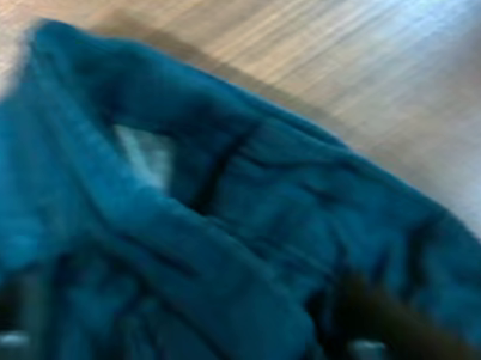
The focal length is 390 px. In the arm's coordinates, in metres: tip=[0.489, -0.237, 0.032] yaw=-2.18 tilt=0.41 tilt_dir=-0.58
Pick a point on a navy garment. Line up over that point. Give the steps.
Navy garment: at (194, 260)
Where the gripper would land: (188, 248)
Gap right in the picture ~ 0.001 m
Gap up in the picture ~ -0.004 m
Picture right, in the arm's axes = (cos(yaw), sin(yaw)) = (cos(-2.18), sin(-2.18)) = (-0.572, -0.820)
Picture up, in the arm's axes = (-sin(yaw), cos(yaw)) = (0.820, -0.572)
Move = gap right * picture right + gap up * picture up = 0.001 * (-0.572, -0.820) + (-0.004) * (0.820, -0.572) = (-0.004, 0.001) m
Target = tip + move = (0.489, -0.237) + (-0.004, 0.001) = (0.485, -0.236) m
Length of the move = sqrt((-0.004)**2 + 0.001**2) = 0.004 m
Already lined up (within 0.02 m)? 0.004 < 0.02, so yes
